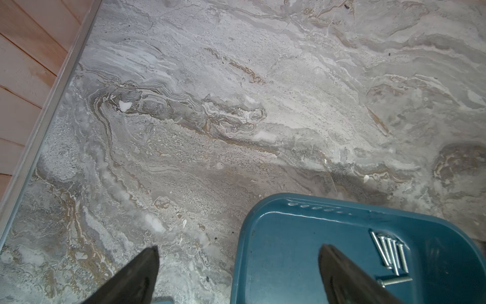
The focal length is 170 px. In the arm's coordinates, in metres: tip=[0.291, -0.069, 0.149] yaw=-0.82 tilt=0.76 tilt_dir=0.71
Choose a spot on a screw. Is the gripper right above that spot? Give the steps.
Screw: at (400, 245)
Spot straight below the gripper: (236, 227)
Offset right in the image ≈ 0.214 m
Offset up in the image ≈ -0.022 m
Image right, in the arm's axes = (cos(yaw), sin(yaw)) = (cos(-0.82), sin(-0.82)) = (0.682, -0.731)
Image up, in the arm's axes = (-sin(yaw), cos(yaw)) = (0.731, 0.682)
Move = offset right * image right + offset up * image up = 0.214 * (0.682, -0.731) + (-0.022) * (0.731, 0.682) = (0.130, -0.171) m
Goal = tip + move = (0.291, -0.069) + (0.130, -0.171) = (0.421, -0.240) m
Length of the move = sqrt(0.130^2 + (-0.171)^2) = 0.215 m
Lined up (within 0.02 m)? 0.215 >= 0.02, so no
